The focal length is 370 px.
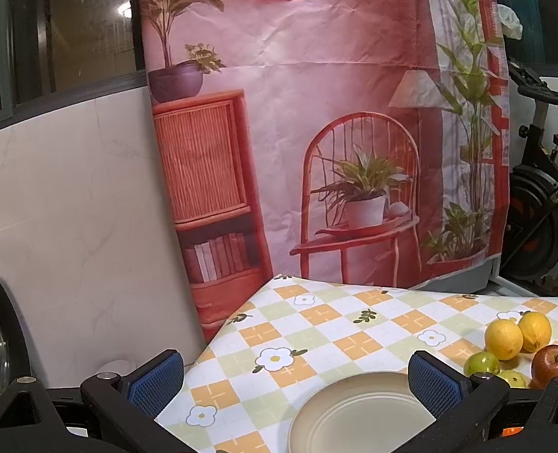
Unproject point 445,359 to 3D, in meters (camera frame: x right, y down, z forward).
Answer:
(0.234, 0.183, 0.461)

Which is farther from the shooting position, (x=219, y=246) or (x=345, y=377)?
(x=219, y=246)

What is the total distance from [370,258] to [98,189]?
0.871 meters

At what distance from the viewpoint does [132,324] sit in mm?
1189

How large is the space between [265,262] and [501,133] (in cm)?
103.9

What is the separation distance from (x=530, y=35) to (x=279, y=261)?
6.010ft

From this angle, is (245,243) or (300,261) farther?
(300,261)

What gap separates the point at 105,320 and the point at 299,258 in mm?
704

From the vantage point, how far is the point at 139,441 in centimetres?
6.3

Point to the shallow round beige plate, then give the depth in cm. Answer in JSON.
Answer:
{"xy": [351, 420], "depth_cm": 37.9}

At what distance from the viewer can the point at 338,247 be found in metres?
1.068

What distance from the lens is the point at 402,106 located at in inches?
40.63

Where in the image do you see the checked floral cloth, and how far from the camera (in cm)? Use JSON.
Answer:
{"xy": [351, 314], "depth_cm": 60.9}

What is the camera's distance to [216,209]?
89.6 cm

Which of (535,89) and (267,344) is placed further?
(535,89)

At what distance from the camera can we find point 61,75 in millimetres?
1064

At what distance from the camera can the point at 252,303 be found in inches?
27.05

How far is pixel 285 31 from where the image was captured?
854 millimetres

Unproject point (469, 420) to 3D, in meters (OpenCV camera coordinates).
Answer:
(0.043, 0.043, 0.067)
